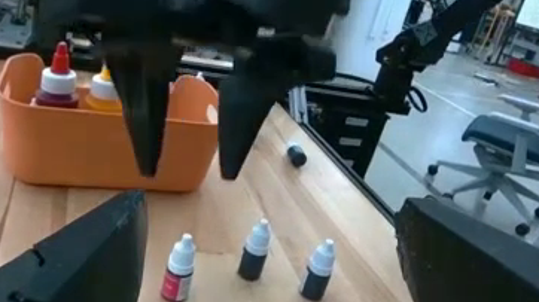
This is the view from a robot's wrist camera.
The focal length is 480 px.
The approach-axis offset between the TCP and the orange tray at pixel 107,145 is 11.6 in.
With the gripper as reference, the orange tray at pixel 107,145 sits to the left.
